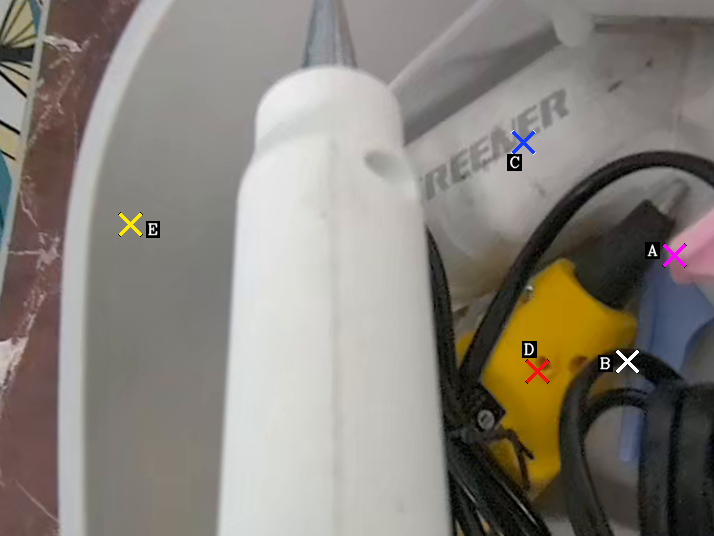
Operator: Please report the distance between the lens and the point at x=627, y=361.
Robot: 15.5 centimeters
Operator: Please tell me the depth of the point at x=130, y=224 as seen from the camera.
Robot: 17.7 centimeters
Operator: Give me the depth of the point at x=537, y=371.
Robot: 16.0 centimeters
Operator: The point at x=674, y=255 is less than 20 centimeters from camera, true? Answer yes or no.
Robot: yes
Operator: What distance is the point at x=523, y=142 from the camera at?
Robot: 17.2 centimeters
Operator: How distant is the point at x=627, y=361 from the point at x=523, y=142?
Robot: 5.1 centimeters
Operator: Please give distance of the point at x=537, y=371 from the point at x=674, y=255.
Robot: 4.6 centimeters
